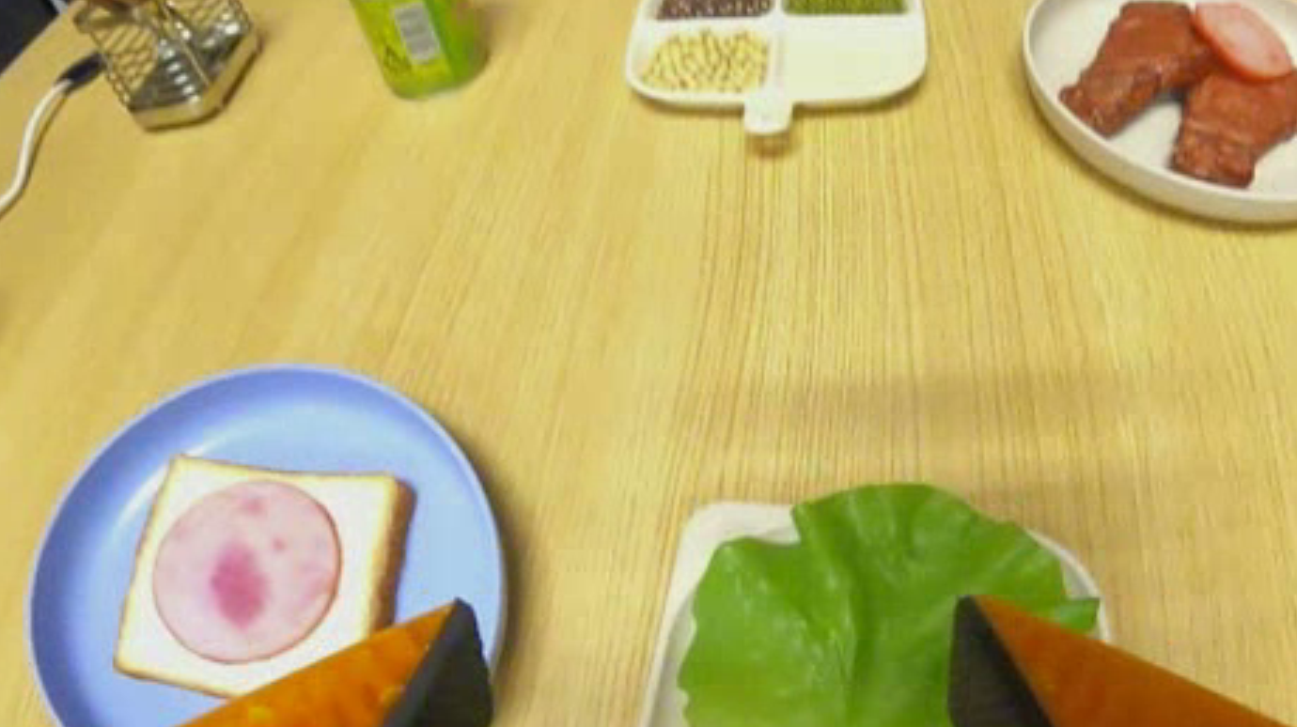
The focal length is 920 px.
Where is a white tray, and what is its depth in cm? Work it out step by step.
Position in the image: (844, 60)
Opposite edges: (630, 40), (926, 40)
Span in the image = 926 − 630 = 296 px
Real span ≈ 16.0 cm
Distance from the camera = focal length × real span / span in the image = 920 × 16.0 / 296 = 49.7 cm
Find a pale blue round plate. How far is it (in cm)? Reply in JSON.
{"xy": [291, 418], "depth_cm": 33.0}
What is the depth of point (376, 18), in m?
0.458
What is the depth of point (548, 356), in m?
0.365
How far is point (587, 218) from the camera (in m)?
0.422
